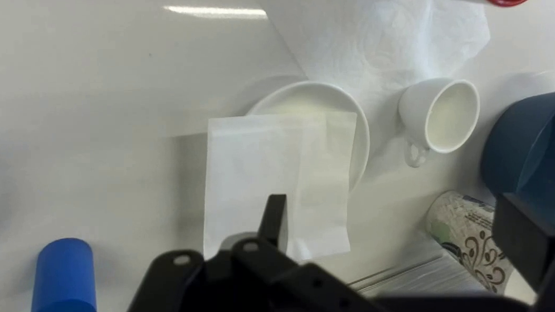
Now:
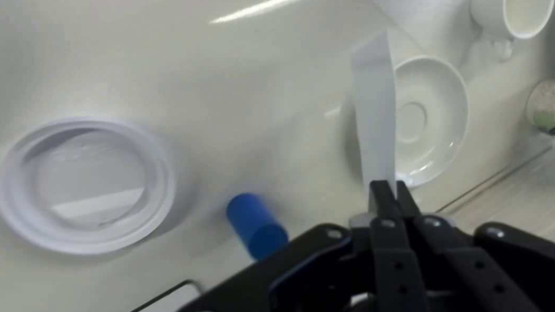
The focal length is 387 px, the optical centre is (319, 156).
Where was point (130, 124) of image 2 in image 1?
out of view
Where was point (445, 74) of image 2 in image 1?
[354, 162]
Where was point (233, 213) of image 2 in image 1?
[41, 263]
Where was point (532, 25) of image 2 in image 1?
[449, 142]
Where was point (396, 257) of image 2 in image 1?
on the gripper
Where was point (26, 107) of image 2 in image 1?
out of view
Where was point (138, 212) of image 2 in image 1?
out of view
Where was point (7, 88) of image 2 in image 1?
out of view
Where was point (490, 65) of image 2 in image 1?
[404, 164]
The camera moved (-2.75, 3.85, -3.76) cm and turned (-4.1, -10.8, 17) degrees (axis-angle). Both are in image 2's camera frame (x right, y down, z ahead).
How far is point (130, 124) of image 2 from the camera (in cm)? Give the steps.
Match in image 1: out of view, so can't triangulate
Estimated depth ≈ 25.8 cm
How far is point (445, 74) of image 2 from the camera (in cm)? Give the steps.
Match in image 1: (354, 162)
Lens distortion: small
With the camera's turn undone = (354, 162) rotated by (4.1, 10.8, -17) degrees = (425, 112)
Disparity in y = 112 − 74 = 38 px
Pixels from centre = 112 − 156 = -44 px
Depth = (focal length × move down − pixels from centre × move ahead) ÷ disparity = (387 × 3.85 − (-44) × (-3.76)) ÷ 38 = (1489.95 − 165.44) ÷ 38 = 1324.51 ÷ 38 = 34.9 cm
